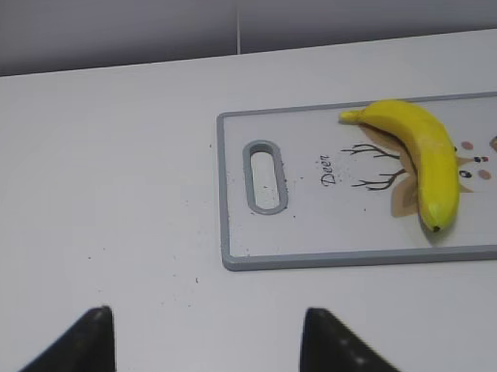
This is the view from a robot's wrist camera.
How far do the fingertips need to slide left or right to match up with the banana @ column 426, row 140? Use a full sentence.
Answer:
The horizontal offset in the image from the tool tip to the banana @ column 426, row 140 is 21.5 cm to the right.
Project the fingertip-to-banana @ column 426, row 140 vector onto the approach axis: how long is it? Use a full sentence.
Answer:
The fingertips would draw even with the banana @ column 426, row 140 after a forward move of 35.8 cm.
